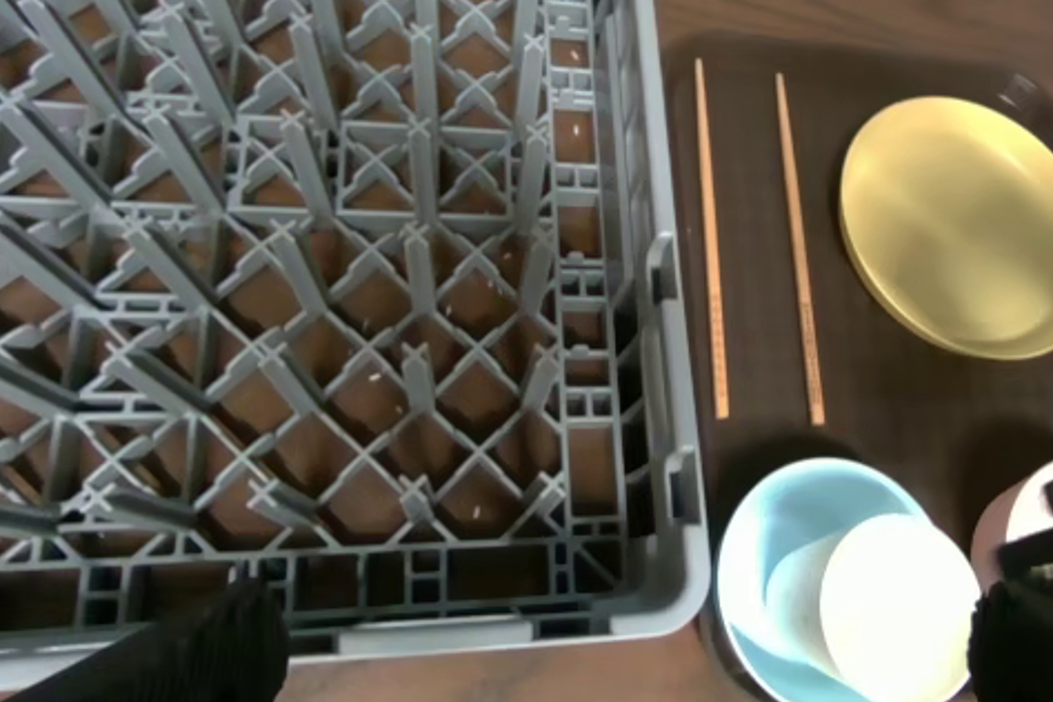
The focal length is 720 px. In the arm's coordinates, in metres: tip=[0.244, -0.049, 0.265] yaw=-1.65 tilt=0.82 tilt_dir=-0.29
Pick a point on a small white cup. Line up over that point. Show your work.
Small white cup: pixel (871, 592)
Spot straight below the gripper: (508, 620)
Offset right in the image ≈ 0.148 m
Offset up in the image ≈ 0.012 m
Image right, in the arm's axes = (cos(yaw), sin(yaw)) = (cos(-1.65), sin(-1.65)) = (-0.079, -0.997)
Image up, in the arm's axes = (-sin(yaw), cos(yaw)) = (0.997, -0.079)
Move = offset right × image right + offset up × image up = 0.148 × (-0.079, -0.997) + 0.012 × (0.997, -0.079) = (0.000, -0.149) m
New position = tip + move = (0.244, -0.049) + (0.000, -0.149) = (0.244, -0.198) m
Distance to move = √(0.000² + (-0.149)²) = 0.149 m
Lined up before moving (within 0.02 m)? 0.149 ≥ 0.02, so no
